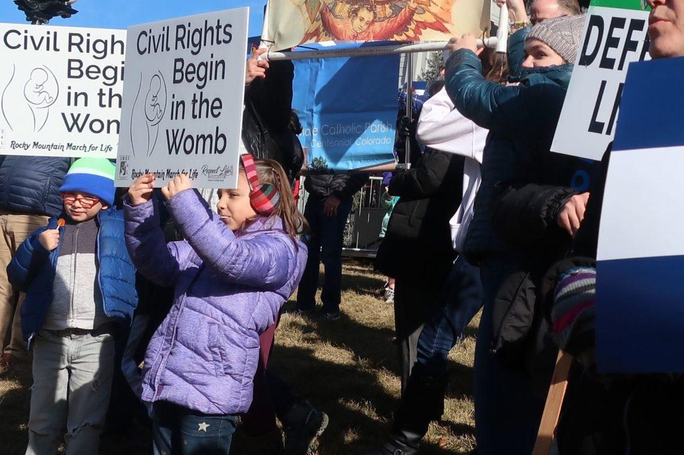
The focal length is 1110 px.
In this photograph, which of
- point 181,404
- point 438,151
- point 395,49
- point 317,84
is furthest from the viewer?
point 317,84

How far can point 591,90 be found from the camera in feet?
10.9

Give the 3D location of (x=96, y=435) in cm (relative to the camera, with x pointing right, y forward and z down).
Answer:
(-117, 579, 100)

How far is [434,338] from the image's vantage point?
5961 mm

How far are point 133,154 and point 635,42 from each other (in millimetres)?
2120

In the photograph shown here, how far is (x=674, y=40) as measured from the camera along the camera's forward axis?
2112mm

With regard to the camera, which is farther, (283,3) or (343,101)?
(343,101)

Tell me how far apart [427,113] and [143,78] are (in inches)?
65.4

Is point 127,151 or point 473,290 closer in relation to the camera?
point 127,151

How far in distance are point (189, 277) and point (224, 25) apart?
3.52ft

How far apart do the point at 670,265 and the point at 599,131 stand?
1.77 metres

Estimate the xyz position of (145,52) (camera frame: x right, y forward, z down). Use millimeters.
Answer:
(-813, 4752, -737)

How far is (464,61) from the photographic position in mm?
4373

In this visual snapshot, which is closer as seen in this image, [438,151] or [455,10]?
[455,10]

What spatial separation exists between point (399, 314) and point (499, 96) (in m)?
3.00

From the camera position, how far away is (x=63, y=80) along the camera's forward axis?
547 cm

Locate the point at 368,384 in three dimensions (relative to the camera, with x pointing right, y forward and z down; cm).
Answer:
(19, 766, 105)

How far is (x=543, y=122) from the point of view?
3664 millimetres

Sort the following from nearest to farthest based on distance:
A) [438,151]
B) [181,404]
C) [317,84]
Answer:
1. [181,404]
2. [438,151]
3. [317,84]

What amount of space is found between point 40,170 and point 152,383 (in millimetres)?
4885

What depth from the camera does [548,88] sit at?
368 centimetres

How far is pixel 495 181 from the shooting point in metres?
3.84

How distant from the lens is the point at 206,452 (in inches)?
174
